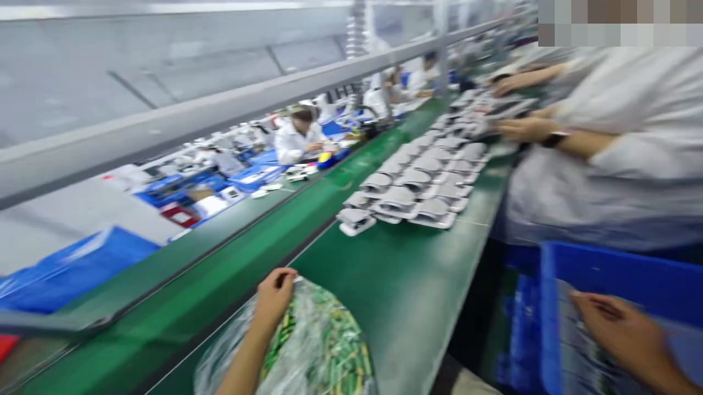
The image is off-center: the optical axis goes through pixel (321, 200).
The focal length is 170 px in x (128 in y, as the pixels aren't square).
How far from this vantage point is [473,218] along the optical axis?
40.9 centimetres

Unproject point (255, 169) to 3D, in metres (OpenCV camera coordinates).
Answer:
(-0.779, -0.480, 2.028)

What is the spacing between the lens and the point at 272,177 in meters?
1.410

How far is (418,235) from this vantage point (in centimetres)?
46.5

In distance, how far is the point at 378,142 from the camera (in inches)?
52.22

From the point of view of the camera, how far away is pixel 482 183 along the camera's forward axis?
0.492m

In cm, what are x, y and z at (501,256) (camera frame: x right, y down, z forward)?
(84.0, 34.9, 80.8)

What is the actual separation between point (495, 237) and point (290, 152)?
1.369 m

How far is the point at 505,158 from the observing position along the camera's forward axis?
596 millimetres

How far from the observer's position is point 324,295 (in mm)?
363

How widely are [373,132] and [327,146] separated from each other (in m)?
0.487

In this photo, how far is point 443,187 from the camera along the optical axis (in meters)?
0.441

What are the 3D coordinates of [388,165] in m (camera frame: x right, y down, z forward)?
(0.203, -0.143, 0.531)

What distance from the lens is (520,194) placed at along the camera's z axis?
583mm
